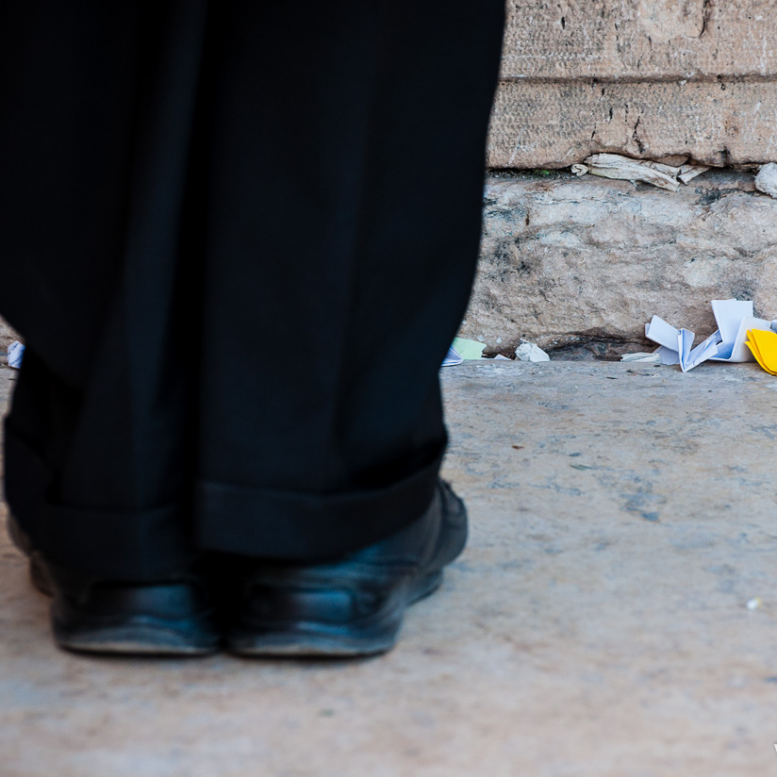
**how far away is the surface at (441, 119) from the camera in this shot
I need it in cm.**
58.0

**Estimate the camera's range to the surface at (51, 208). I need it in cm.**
56.0

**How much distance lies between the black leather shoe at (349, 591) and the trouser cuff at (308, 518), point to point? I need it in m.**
0.045

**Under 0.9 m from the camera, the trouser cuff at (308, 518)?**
Yes.

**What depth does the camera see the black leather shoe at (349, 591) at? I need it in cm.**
59.2

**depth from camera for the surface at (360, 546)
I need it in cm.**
58.5

